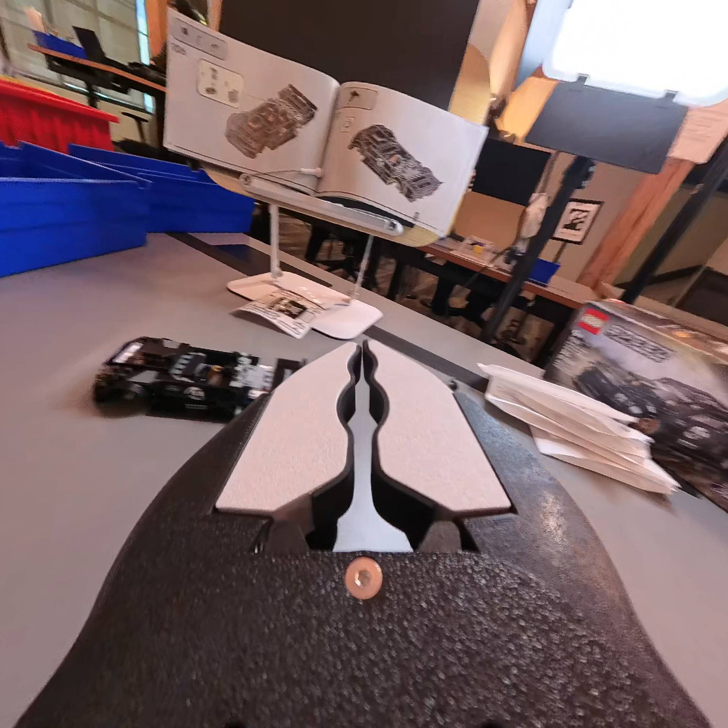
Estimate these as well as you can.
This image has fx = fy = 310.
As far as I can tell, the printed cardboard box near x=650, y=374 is 379 millimeters from the camera.
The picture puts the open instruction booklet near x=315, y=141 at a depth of 370 millimeters.
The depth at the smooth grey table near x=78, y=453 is 204 millimeters.
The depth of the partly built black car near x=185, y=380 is 251 millimeters.
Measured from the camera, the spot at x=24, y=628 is 134 millimeters away.
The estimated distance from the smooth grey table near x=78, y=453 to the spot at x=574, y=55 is 659 millimeters.
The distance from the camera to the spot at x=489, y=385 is 422 millimeters.
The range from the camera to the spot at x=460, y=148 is 348 millimeters.
